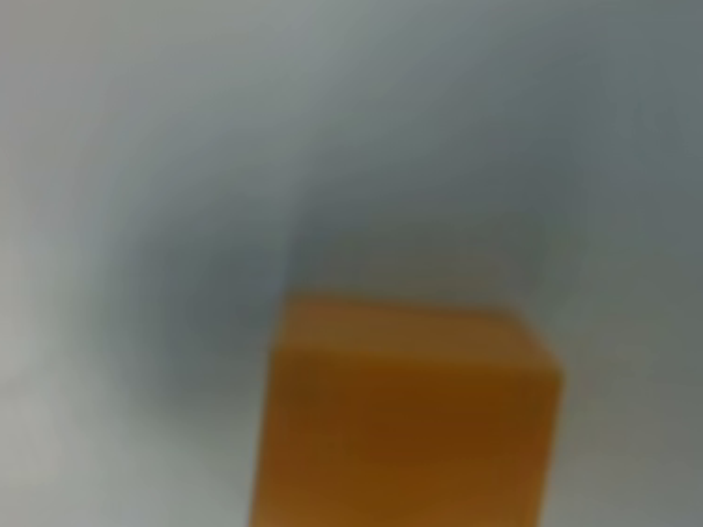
The real-world distance between the orange cube near (404,468) and point (139,503) is approximately 6 centimetres.
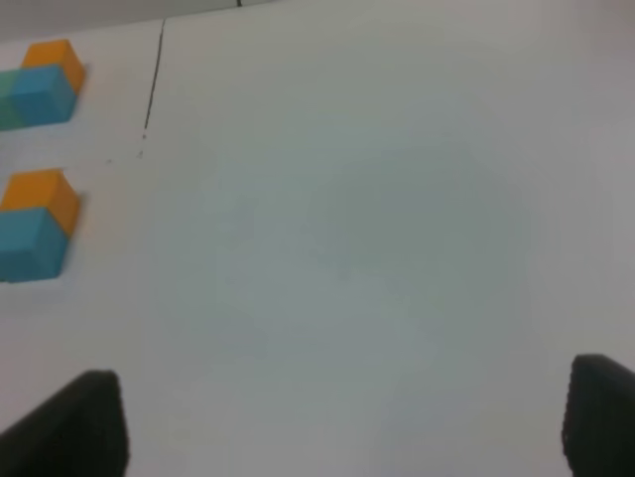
The real-world distance between point (628,232) and the blue cube near (30,243) is approximately 39 centimetres.
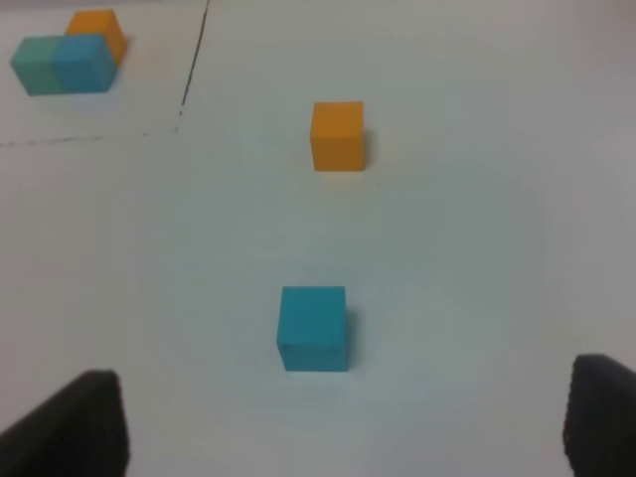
The real-world distance between point (532,104) and the blue block near (313,329) is approximately 30 centimetres.
